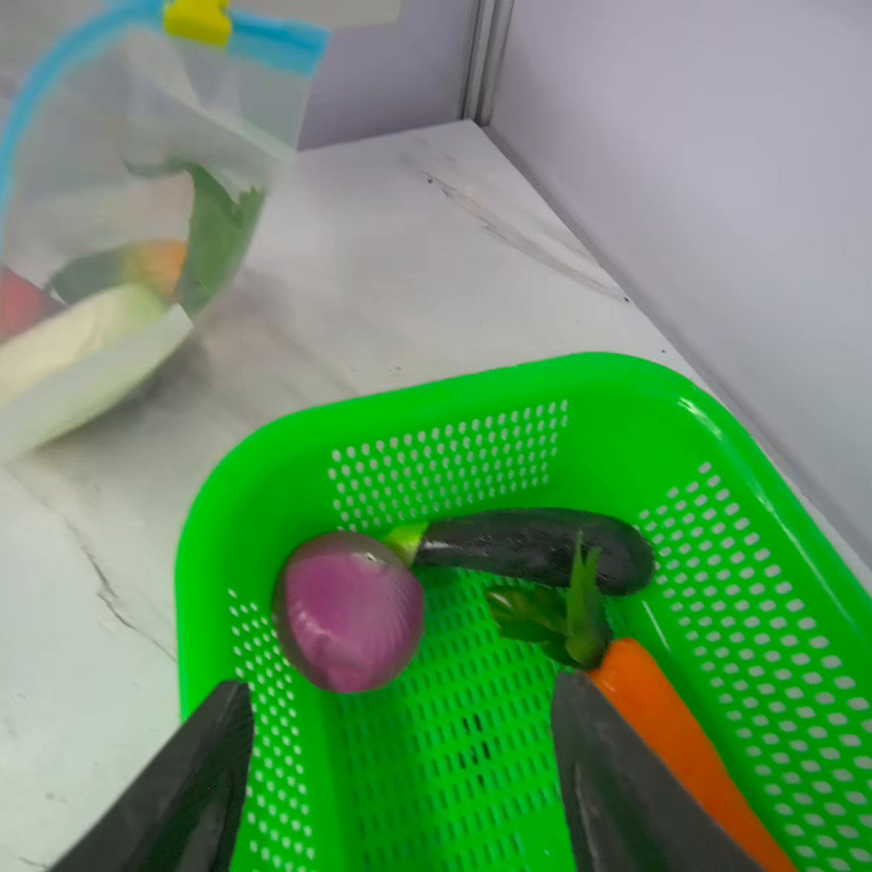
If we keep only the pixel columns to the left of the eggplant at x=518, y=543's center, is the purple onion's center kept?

yes

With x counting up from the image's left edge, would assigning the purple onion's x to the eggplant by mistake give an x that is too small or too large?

too small

